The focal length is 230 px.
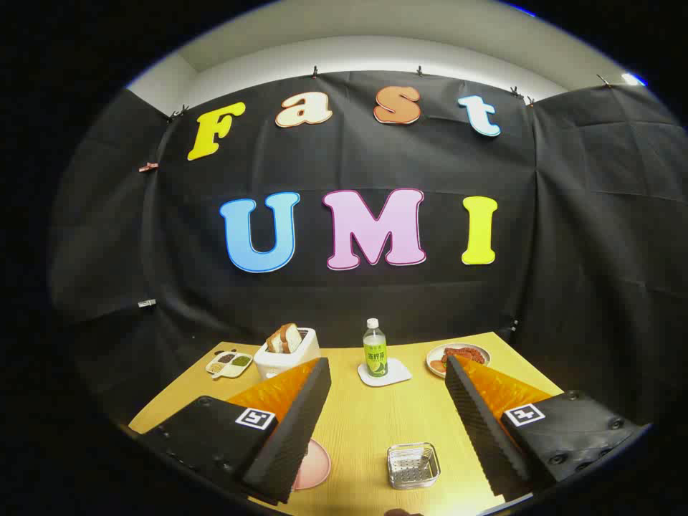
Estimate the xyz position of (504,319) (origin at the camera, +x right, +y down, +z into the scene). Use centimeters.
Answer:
(67.7, 30.8, 80.5)

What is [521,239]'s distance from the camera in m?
0.757

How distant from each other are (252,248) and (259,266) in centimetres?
7.9

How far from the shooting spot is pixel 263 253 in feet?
2.721

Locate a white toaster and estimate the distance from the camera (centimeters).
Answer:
[286, 360], 48.6 centimeters

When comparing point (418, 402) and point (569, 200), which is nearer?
point (418, 402)

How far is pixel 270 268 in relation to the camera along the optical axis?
0.835 metres

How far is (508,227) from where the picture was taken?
75.5 centimetres

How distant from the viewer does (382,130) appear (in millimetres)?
749

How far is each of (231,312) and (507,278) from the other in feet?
3.784

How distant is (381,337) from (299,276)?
39.8 cm

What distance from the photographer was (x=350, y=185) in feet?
2.555

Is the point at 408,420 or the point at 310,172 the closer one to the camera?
the point at 408,420

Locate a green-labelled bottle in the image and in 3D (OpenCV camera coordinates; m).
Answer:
(375, 349), at (0.072, 0.269, 0.558)

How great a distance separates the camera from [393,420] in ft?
1.291

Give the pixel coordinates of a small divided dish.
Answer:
(228,363)

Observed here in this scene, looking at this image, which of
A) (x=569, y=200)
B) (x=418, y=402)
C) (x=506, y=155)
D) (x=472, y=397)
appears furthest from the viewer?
(x=506, y=155)

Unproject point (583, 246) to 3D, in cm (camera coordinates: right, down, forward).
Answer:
(86.9, -6.7, 52.5)

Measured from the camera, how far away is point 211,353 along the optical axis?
784 mm

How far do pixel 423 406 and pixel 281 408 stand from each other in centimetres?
51.0
